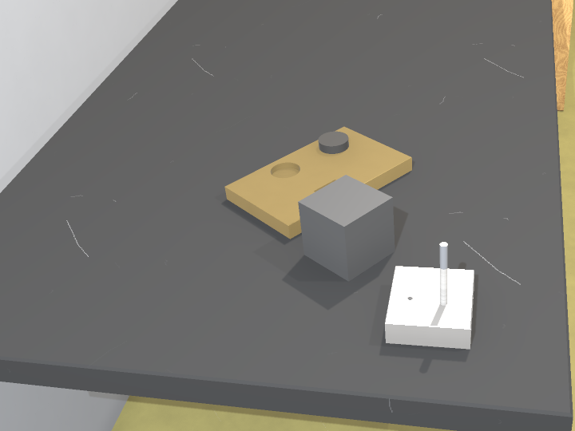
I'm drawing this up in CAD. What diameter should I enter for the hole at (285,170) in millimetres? 30 millimeters.
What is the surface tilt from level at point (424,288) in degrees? 0°.
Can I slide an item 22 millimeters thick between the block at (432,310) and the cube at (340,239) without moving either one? Yes.
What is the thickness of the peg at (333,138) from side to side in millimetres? 31 millimeters.
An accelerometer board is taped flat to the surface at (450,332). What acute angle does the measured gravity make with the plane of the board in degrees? 1°.
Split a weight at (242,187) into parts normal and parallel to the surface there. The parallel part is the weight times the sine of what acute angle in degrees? 0°.
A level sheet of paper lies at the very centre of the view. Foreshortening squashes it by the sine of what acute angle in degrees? 34°.
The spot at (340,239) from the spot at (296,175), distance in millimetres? 157 millimeters.
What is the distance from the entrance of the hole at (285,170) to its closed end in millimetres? 7 millimeters.
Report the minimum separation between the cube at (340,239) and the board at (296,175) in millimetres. 27 millimeters.
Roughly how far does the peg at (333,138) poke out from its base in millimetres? 9 millimeters.
